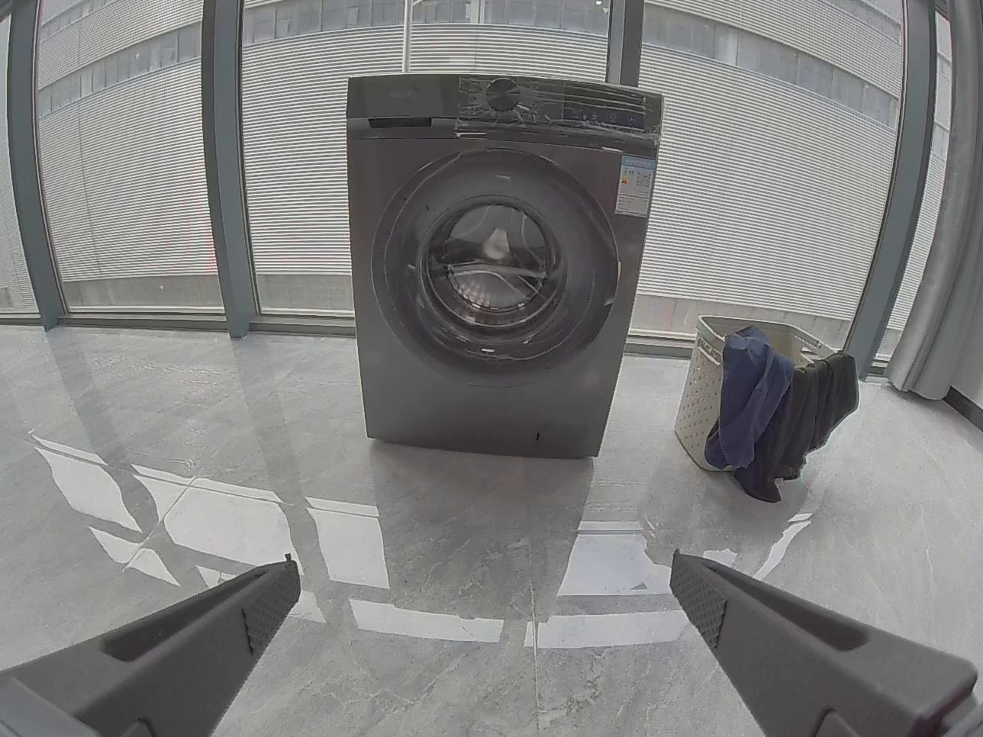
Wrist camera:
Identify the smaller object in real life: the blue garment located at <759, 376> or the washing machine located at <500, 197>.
blue garment
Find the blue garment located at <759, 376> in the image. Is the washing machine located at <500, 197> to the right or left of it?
left
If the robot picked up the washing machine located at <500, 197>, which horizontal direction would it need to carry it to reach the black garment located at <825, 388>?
right
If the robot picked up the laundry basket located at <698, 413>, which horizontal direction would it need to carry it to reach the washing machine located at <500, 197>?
left
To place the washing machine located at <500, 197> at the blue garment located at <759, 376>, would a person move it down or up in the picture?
down
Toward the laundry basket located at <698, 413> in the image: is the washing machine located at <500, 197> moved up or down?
down
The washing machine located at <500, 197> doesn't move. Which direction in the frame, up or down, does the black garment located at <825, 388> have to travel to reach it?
up
